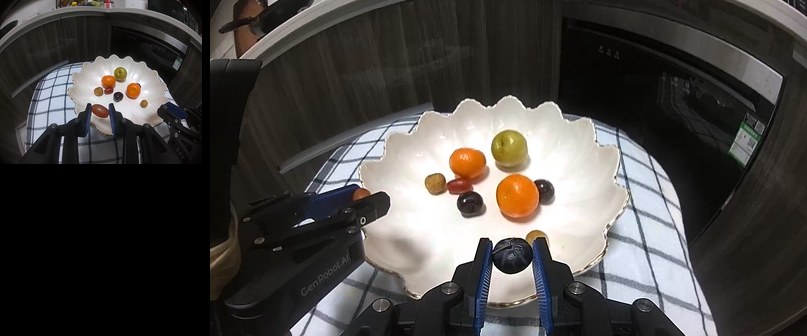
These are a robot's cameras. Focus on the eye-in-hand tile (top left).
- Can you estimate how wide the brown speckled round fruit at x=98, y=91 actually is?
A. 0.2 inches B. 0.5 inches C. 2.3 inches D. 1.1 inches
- D. 1.1 inches
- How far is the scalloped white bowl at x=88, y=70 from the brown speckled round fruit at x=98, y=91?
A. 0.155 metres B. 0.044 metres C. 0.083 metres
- C. 0.083 metres
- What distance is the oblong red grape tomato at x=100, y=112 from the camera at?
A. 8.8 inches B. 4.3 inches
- B. 4.3 inches
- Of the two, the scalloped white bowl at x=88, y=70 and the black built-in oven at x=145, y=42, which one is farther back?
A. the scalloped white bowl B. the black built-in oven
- B. the black built-in oven
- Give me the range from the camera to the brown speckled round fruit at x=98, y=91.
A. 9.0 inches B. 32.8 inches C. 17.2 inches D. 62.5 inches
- A. 9.0 inches
